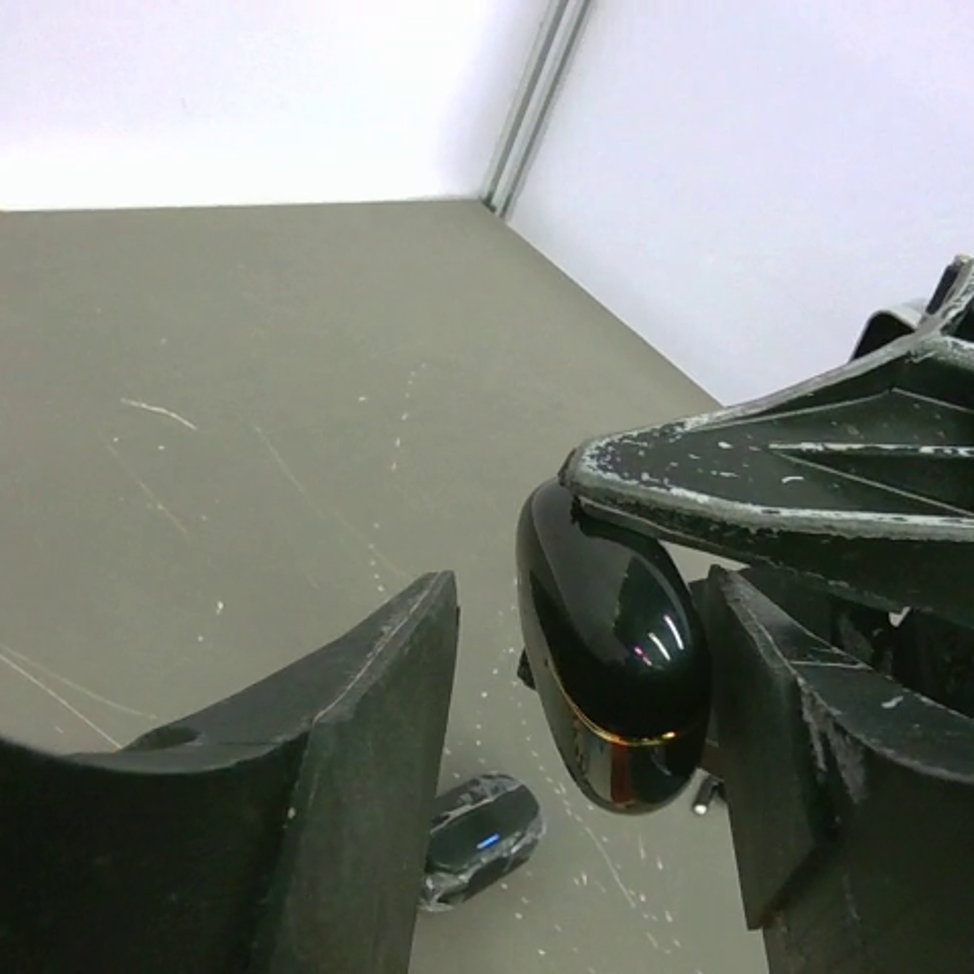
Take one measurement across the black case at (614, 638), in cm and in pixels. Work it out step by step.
Physical size ≈ 4.4 cm
Endpoints: (599, 527), (639, 812)
Size in pixels = sqrt((639 - 599)^2 + (812 - 527)^2) = 288 px
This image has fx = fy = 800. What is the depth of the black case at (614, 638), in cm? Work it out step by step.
Distance = focal length * physical size / size in pixels = 800 * 4.4 / 288 = 12.2 cm
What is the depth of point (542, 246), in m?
0.86
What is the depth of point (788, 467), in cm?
13.3
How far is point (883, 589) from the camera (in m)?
0.12
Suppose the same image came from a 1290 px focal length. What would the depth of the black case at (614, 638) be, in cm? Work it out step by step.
Distance = focal length * physical size / size in pixels = 1290 * 4.4 / 288 = 19.7 cm
